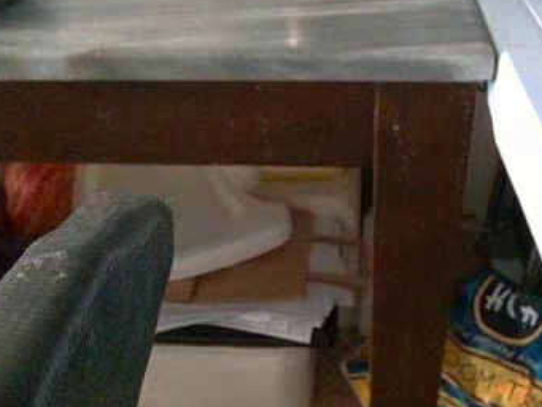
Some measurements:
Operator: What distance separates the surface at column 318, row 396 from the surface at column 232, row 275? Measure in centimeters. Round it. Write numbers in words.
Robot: Twenty-nine centimetres
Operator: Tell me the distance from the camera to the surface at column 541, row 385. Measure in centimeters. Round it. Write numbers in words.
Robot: Seventy-five centimetres
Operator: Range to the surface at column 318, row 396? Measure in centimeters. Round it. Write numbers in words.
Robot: One hundred five centimetres
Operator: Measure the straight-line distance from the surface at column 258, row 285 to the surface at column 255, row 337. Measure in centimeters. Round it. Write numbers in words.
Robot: Seven centimetres
